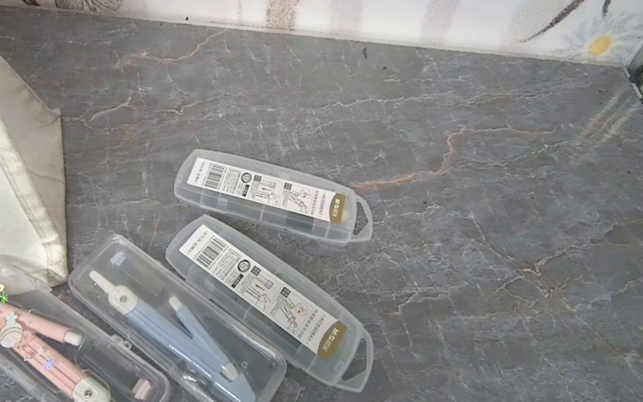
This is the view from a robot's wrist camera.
point (151, 52) z-depth (millimeters) = 405
point (362, 87) z-depth (millimeters) = 427
point (394, 124) z-depth (millimeters) = 406
point (439, 343) z-depth (millimeters) = 296
point (476, 391) z-depth (millimeters) = 283
